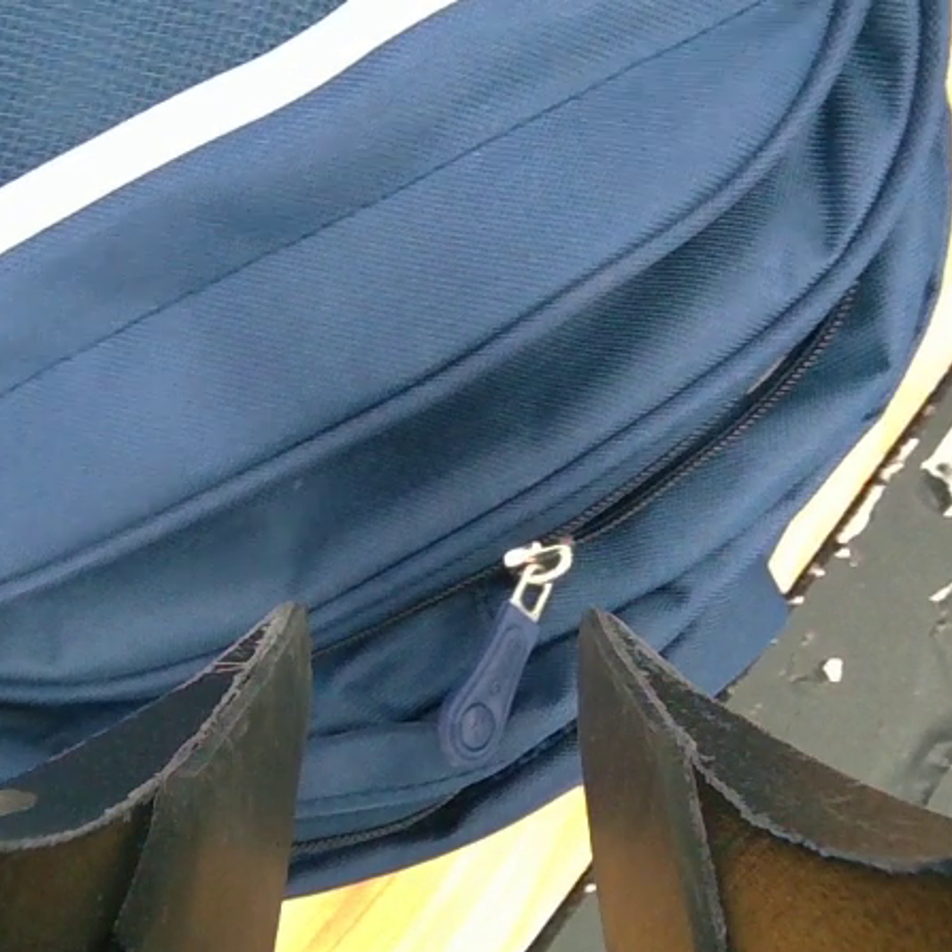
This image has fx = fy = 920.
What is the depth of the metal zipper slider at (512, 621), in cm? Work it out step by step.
Actual span ≈ 4.4 cm
Edges: (455, 762), (544, 543)
Span in pixels = sqrt((544 - 455)^2 + (762 - 543)^2) = 236 px
Distance from the camera = focal length * actual span / span in pixels = 920 * 4.4 / 236 = 17.2 cm
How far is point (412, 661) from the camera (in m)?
0.18
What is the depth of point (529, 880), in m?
0.24
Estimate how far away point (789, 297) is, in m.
0.16
